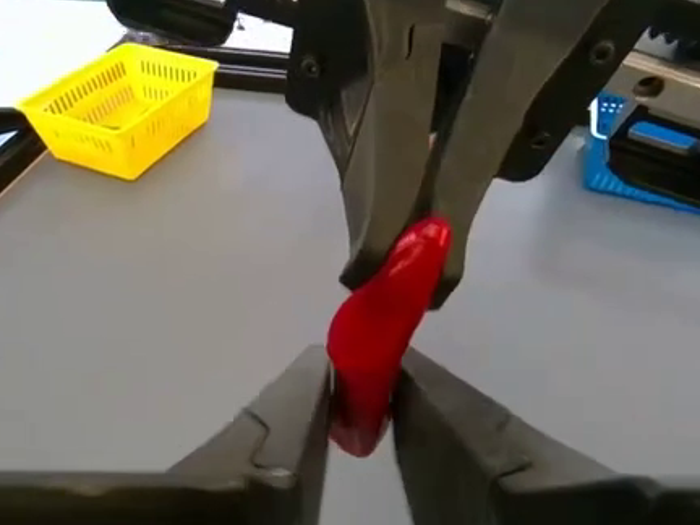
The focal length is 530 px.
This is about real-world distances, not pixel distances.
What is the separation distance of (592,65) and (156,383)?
27.5cm

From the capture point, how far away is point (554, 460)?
0.202 feet

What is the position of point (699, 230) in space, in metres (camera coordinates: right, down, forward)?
(0.284, -0.025, 0.444)

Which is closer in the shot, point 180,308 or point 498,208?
point 180,308

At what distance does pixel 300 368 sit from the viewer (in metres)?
0.089

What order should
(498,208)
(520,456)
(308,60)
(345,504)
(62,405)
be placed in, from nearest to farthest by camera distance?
(520,456), (308,60), (345,504), (62,405), (498,208)

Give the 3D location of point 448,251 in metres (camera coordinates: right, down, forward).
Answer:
(0.015, -0.002, 0.082)

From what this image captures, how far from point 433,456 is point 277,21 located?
0.107 m

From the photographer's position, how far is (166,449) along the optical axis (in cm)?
27.3

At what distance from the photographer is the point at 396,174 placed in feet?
0.299

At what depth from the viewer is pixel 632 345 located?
1.150 feet

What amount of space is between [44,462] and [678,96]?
1.011ft

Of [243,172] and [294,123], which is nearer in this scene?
[243,172]

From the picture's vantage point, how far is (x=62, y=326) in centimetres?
32.7

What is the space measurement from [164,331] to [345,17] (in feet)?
0.872

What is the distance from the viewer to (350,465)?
275 millimetres

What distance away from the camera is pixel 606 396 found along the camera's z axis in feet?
1.050

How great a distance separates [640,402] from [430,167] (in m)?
0.292

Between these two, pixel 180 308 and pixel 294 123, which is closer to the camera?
pixel 180 308

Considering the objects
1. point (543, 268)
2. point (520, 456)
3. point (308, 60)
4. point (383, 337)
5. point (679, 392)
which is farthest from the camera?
point (543, 268)

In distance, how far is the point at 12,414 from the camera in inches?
11.02

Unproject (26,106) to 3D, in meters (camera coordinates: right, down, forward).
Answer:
(-0.273, -0.132, 0.427)
